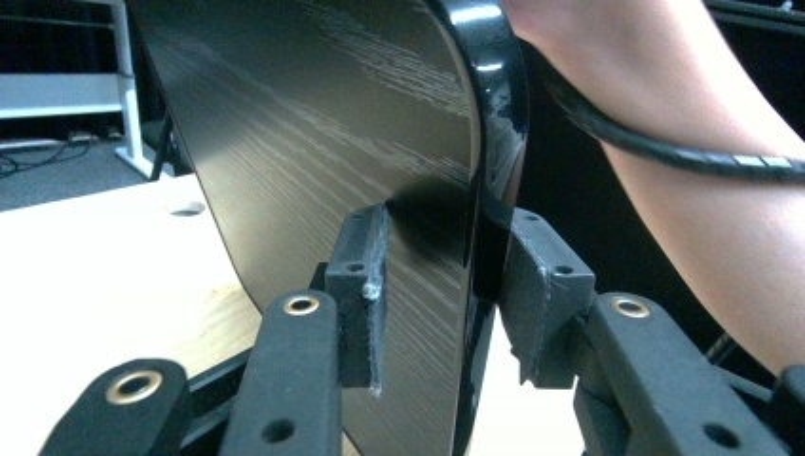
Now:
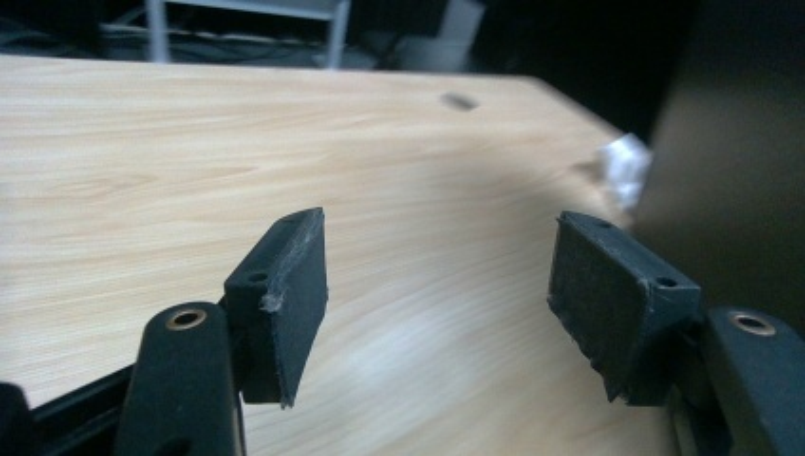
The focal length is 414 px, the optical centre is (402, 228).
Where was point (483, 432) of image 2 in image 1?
out of view
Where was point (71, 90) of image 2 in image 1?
out of view
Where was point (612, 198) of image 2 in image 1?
hidden
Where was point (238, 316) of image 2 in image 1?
on the gripper
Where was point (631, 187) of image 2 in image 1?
hidden
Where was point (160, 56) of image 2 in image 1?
out of view
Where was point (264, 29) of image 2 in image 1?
[45, 131]
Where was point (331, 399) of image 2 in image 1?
out of view
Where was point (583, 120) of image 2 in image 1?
hidden
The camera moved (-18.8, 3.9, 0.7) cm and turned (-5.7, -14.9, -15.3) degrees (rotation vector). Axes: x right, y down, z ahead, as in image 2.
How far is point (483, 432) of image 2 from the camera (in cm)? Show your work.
Match in image 1: out of view, so can't triangulate
Depth ≈ 21.5 cm
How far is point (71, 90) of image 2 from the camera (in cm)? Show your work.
Match in image 1: out of view, so can't triangulate
Depth ≈ 34.7 cm
